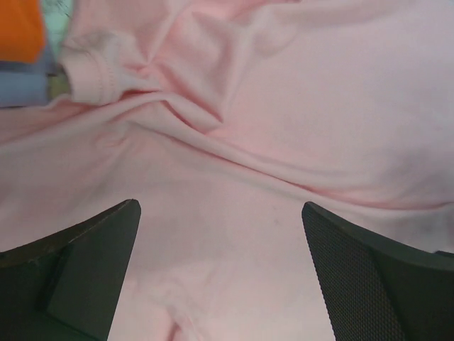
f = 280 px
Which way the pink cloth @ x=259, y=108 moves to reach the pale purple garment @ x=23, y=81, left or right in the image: left.
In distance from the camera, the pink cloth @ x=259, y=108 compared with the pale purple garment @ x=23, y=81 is farther.
